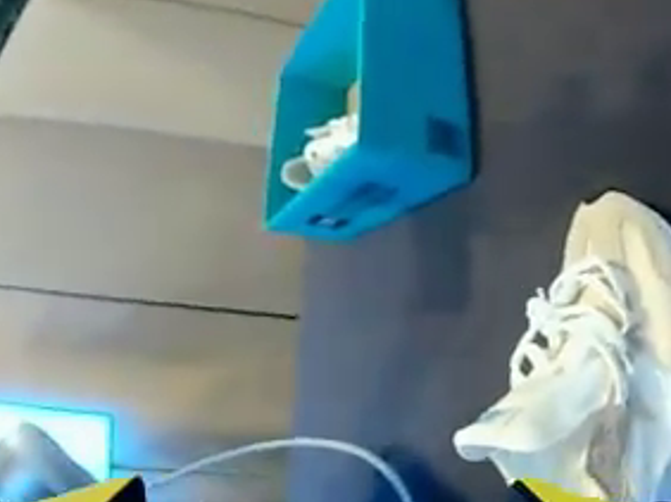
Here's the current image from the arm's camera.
1. Relative to the spot at pixel (498, 122), how far back does the spot at pixel (155, 377) sit? Give it in m.
about 1.42 metres
2. Estimate, in the real 3D scene, the distance from the shoe seen at (605, 346) to the spot at pixel (258, 500). Give it in m.
about 2.25 metres
3. Depth to the shoe seen at (605, 346), please. Give it in m.
about 0.24 metres
4. Depth reading at the spot at pixel (103, 241)? Give it in m.
about 1.80 metres
5. As seen in the photo, which lies farther from the camera: the spot at pixel (105, 184) or the spot at pixel (536, 63)?
the spot at pixel (105, 184)
